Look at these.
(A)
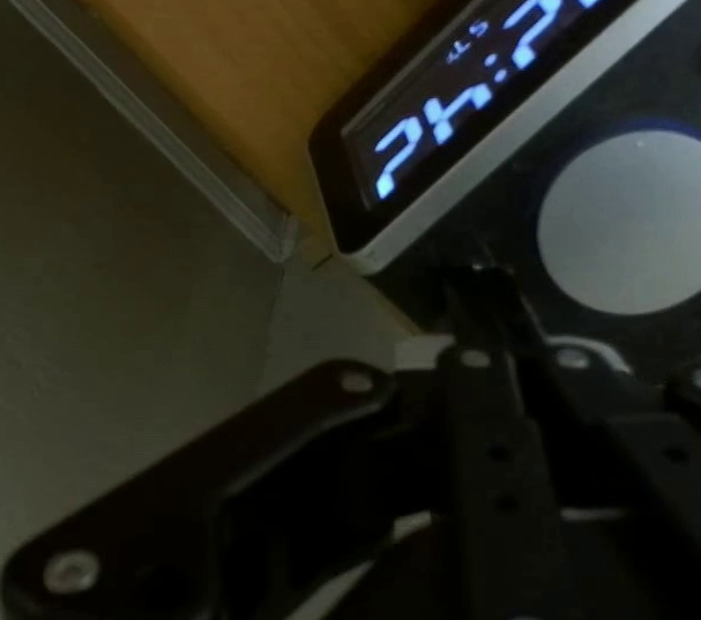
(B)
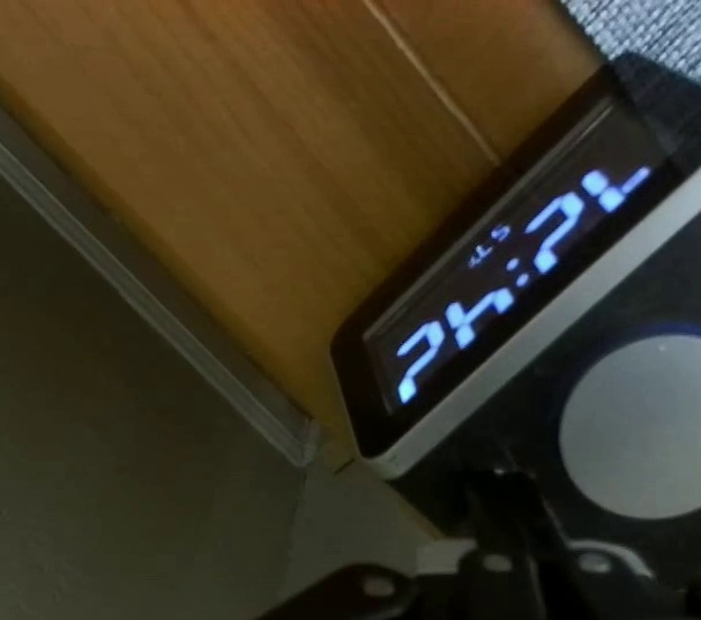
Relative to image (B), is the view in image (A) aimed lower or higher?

Lower

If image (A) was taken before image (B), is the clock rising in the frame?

No

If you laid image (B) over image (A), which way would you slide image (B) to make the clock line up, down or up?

Up

